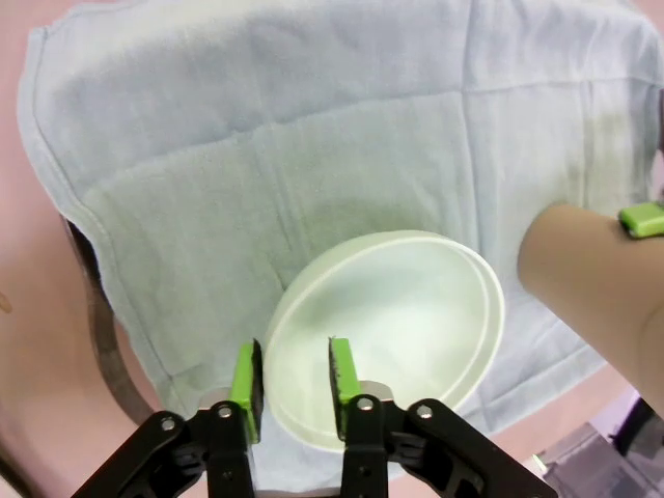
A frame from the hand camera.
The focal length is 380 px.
[request] Tell which is farther away: the spot at (x=455, y=227) or the green mat at (x=259, y=156).
[reply] Farther: the spot at (x=455, y=227)
[request] Looking from the camera, how much further away is the spot at (x=513, y=366) than the spot at (x=259, y=133) in cm? A rough figure will do.
[reply] Estimated 10 centimetres.
[request] depth of the spot at (x=570, y=32)
Report lengths in cm. A rough figure will do.
[reply] I'd estimate 15 centimetres.
[request] The spot at (x=538, y=40) — depth in cm? A rough figure will do.
[reply] 16 centimetres.
[request] What is the direct line distance between the spot at (x=570, y=32) and the green mat at (x=259, y=156) in cm? A rough figure will do.
[reply] Roughly 19 centimetres in a straight line.
[request] At what distance from the camera does the spot at (x=395, y=156) appear in cm? A rough figure will do.
[reply] 18 centimetres or so.
